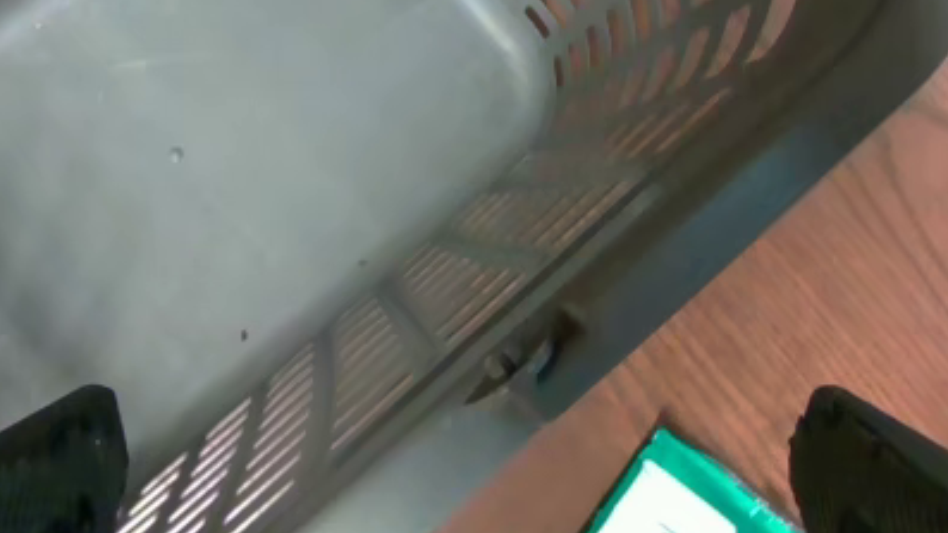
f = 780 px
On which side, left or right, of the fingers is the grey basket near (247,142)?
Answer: Left
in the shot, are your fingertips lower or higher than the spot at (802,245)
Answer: Lower
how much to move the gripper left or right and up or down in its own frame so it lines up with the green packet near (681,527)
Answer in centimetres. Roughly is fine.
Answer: 12 cm right, 28 cm down
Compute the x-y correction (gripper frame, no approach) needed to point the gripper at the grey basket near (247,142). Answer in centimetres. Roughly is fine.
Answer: 11 cm left, 10 cm down
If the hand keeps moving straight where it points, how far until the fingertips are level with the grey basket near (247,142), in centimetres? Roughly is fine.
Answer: About 30 cm
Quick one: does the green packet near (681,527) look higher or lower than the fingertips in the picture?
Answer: Lower
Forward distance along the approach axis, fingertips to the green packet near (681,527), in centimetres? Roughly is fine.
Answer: About 21 cm
